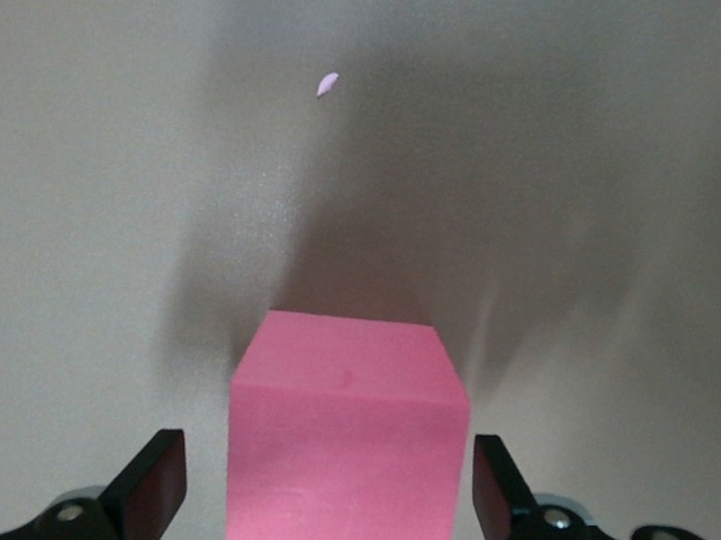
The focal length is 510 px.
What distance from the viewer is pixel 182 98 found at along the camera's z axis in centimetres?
16.5

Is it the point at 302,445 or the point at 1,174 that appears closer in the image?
the point at 302,445

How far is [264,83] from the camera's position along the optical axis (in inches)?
6.48

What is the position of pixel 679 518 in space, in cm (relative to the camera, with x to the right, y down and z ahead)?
(12.7, 9.9, 20.0)

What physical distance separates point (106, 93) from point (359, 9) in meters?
0.086

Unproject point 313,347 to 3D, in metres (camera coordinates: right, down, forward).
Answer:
(-0.014, 0.023, 0.151)

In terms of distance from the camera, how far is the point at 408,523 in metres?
0.130

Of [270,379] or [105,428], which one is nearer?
[270,379]

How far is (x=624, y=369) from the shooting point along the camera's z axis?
18.6 centimetres

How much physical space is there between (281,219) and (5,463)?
144 mm

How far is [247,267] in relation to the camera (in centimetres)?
17.8

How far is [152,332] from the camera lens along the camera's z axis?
0.182 meters

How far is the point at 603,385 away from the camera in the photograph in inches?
7.39

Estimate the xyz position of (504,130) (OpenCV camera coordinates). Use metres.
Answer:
(0.048, -0.047, 0.168)

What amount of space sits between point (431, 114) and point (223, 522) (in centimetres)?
17.3

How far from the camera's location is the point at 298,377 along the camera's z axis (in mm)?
130

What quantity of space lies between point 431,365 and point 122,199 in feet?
0.383

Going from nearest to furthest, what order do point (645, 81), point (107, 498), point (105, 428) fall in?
1. point (107, 498)
2. point (645, 81)
3. point (105, 428)

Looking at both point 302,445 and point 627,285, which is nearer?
point 302,445

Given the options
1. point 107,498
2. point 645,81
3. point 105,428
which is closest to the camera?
point 107,498

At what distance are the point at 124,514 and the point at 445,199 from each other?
12.9 centimetres

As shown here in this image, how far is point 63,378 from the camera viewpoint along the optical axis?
0.611ft

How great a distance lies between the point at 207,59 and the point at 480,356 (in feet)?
0.453
